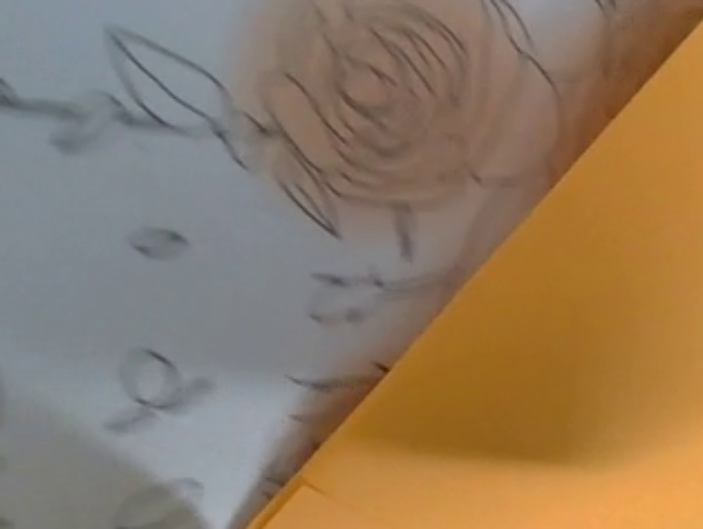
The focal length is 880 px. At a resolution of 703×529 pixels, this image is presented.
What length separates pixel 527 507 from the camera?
0.333ft

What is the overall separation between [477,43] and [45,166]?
0.04 m

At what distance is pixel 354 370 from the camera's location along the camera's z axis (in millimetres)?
97

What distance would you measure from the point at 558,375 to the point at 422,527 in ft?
0.07

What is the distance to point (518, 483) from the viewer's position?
0.10 m

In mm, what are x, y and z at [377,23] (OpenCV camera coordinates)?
(3, -24, 87)

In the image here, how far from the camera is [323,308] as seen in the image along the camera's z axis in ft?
0.30

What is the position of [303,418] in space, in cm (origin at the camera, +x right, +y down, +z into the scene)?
(-0.5, 1.6, 9.5)

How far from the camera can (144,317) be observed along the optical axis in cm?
8.6

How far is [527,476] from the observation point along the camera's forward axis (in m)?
0.10

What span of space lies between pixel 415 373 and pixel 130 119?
3.9 centimetres

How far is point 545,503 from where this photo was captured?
4.02 inches

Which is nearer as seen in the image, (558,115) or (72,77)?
(72,77)

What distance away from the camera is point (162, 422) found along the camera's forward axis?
0.293ft

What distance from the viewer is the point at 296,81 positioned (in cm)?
8.5

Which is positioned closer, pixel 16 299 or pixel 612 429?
pixel 16 299

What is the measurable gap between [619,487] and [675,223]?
34 millimetres

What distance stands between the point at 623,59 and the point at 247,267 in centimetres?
5.0

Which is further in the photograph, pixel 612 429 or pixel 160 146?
pixel 612 429

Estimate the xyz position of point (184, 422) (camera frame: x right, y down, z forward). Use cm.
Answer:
(-1.6, 1.6, 9.0)
